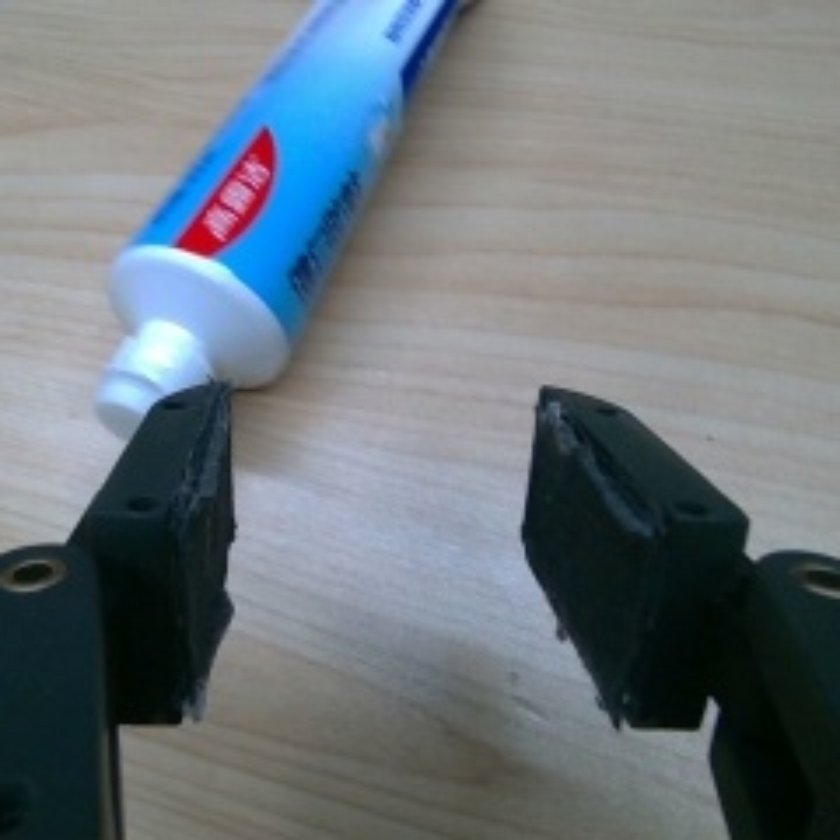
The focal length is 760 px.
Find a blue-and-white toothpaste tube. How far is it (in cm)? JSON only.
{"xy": [222, 271], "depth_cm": 13.1}
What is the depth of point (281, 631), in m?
0.133
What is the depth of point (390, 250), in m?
0.181
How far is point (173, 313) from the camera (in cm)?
13.5
